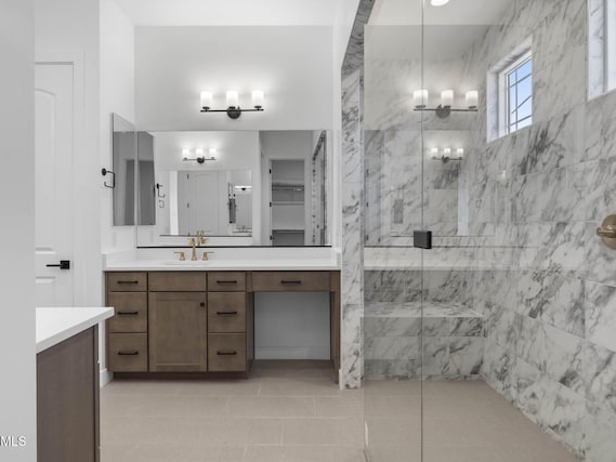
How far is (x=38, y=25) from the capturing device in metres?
3.03

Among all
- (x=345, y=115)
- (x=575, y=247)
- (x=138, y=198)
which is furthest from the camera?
(x=138, y=198)

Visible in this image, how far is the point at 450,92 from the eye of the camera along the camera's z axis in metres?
0.97

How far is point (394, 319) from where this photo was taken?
153 centimetres

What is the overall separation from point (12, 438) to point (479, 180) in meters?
1.07

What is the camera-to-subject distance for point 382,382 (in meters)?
1.72

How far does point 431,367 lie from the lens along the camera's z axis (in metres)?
1.16

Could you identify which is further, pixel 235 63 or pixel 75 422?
pixel 235 63

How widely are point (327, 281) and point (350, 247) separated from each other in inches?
13.2

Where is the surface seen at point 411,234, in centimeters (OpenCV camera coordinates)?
(32, 1, 133)

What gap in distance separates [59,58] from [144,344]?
217 centimetres

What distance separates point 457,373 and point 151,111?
355 cm

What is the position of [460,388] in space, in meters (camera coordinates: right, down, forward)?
(0.34, 0.35, 0.95)

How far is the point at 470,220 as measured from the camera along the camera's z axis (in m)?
0.88

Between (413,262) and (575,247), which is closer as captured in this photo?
(575,247)

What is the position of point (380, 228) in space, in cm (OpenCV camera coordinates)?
(29, -1, 169)

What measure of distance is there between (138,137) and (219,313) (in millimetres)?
1749

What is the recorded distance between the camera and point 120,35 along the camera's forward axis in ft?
11.1

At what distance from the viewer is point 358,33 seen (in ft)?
7.82

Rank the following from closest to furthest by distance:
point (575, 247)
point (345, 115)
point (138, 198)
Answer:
point (575, 247) → point (345, 115) → point (138, 198)

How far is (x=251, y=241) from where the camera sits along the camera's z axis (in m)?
3.76

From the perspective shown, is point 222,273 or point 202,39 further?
point 202,39

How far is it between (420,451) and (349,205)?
1.97 m
